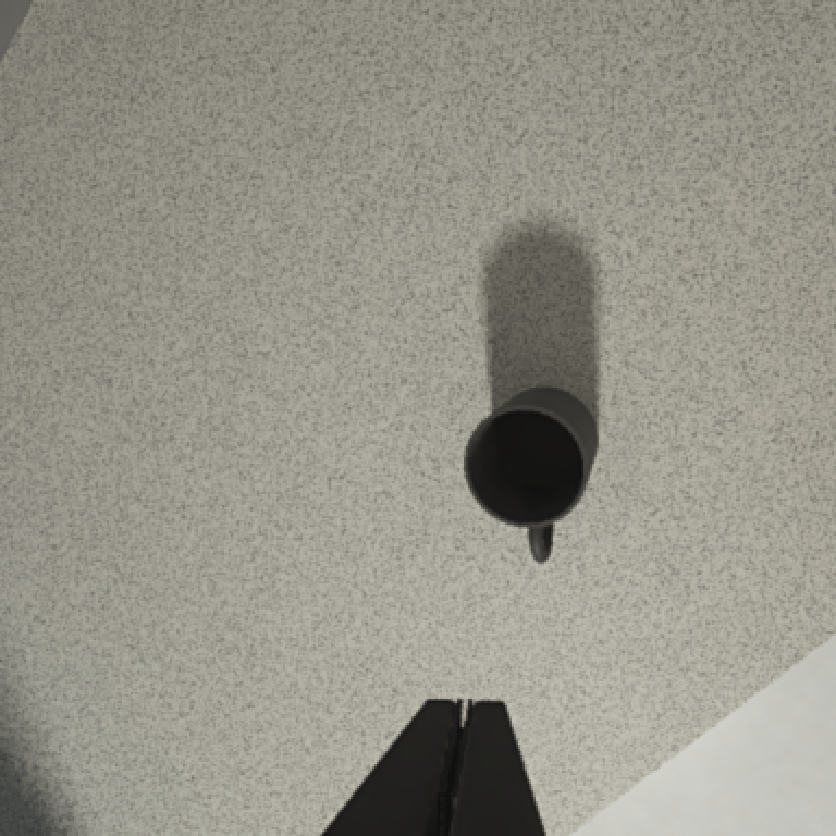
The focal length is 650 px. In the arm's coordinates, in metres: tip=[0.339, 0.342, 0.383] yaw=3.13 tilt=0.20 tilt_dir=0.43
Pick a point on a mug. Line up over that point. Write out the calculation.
Mug: pixel (532, 462)
Where the gripper would land: (602, 402)
Error right in the picture ~ -0.051 m
Error up in the picture ~ -0.047 m
Picture right, in the arm's axes = (cos(yaw), sin(yaw)) = (cos(3.13), sin(3.13)) = (-1.000, 0.012)
Picture up, in the arm's axes = (-sin(yaw), cos(yaw)) = (-0.012, -1.000)
Move = error right * picture right + error up * picture up = -0.051 * (-1.000, 0.012) + (-0.047) * (-0.012, -1.000) = (0.052, 0.046) m
Target = tip + move = (0.339, 0.342) + (0.052, 0.046) = (0.391, 0.388) m
Distance to move = sqrt(0.052**2 + 0.046**2) = 0.069 m
Lined up already (within 0.02 m)? 0.069 >= 0.02, so no
